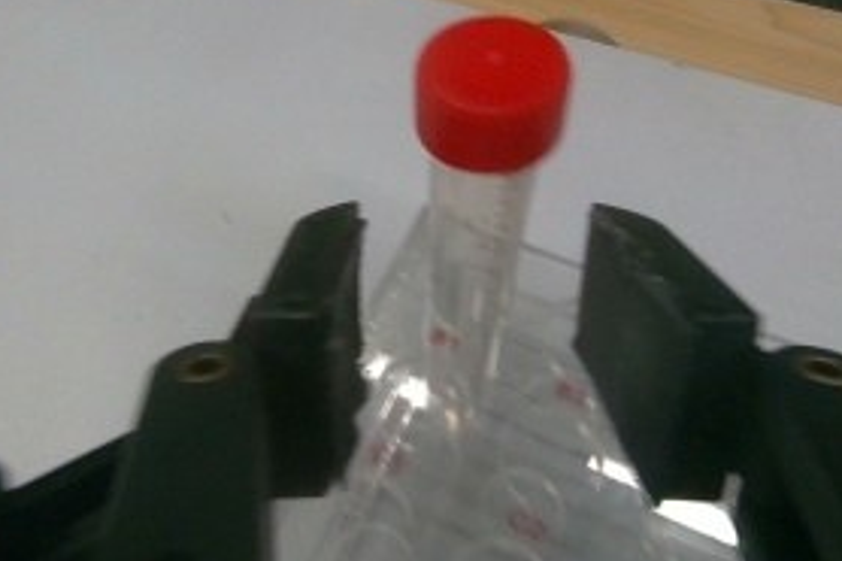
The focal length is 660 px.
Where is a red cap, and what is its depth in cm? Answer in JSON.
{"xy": [495, 62], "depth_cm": 8.4}
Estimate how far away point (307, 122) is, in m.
0.255
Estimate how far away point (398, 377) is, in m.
0.192
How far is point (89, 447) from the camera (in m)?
0.182
